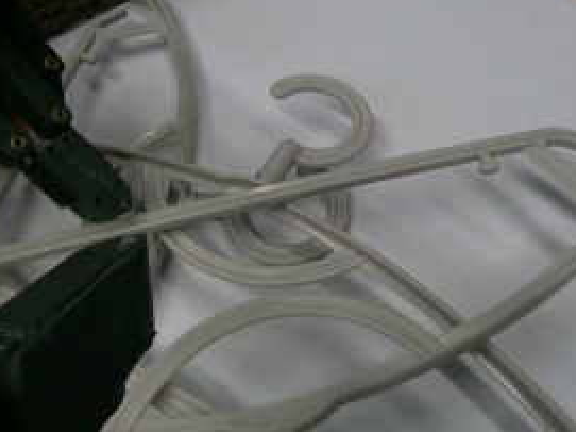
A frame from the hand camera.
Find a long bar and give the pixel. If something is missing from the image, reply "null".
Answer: (353, 177)
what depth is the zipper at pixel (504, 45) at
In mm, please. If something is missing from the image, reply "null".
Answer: null
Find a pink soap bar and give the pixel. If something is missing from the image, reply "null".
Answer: null
